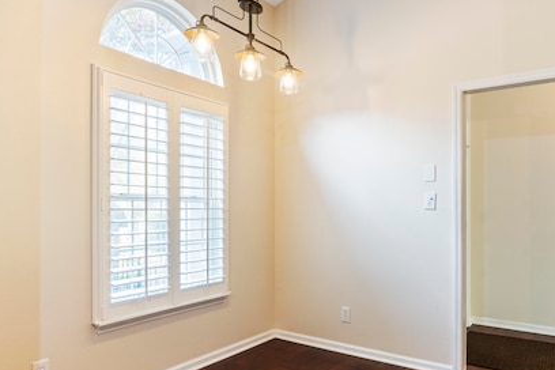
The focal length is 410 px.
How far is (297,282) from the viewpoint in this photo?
3569 mm

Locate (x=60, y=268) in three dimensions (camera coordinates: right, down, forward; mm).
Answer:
(-1167, 463, 2328)

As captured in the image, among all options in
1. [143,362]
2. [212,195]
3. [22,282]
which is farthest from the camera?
[212,195]

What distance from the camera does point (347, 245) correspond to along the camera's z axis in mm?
3276

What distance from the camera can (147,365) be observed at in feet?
8.80

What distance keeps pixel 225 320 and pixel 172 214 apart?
39.4 inches

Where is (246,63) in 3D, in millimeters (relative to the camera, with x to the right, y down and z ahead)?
(-160, -678, 2385)

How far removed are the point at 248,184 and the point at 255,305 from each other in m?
1.04

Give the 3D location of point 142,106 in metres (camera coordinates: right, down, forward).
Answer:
(-0.83, -0.48, 2.69)

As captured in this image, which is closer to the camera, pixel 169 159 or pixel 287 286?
pixel 169 159

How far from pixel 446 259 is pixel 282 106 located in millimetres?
1930

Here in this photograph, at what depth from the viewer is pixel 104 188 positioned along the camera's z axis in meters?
2.48

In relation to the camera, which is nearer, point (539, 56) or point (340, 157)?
point (539, 56)

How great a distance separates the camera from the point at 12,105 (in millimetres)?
2202

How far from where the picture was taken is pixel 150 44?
2.93 metres

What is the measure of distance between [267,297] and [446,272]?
1.60 meters

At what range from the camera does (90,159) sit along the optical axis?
246 centimetres

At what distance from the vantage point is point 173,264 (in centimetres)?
281

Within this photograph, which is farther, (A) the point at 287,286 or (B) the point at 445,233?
(A) the point at 287,286

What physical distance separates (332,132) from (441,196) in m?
1.06

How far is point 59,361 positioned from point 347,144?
2398 mm

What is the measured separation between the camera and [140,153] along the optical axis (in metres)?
2.65

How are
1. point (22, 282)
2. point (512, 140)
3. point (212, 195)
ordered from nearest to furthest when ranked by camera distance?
point (22, 282) → point (212, 195) → point (512, 140)
